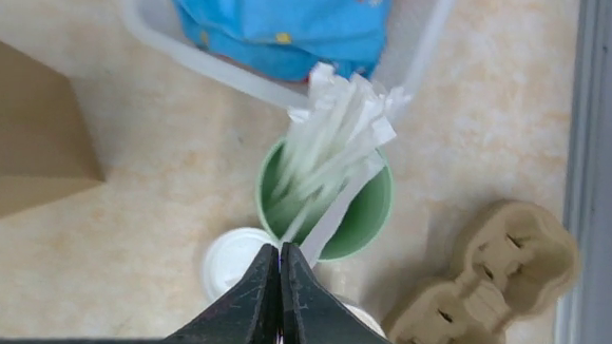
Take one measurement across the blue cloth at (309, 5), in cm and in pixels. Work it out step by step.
Real size: about 20.3 cm
Edge pixels: (176, 5), (389, 5)
Size in the image = 389 - 176 = 213 px
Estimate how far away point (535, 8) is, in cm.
52.8
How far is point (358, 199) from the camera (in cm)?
39.8
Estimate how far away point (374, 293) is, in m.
0.502
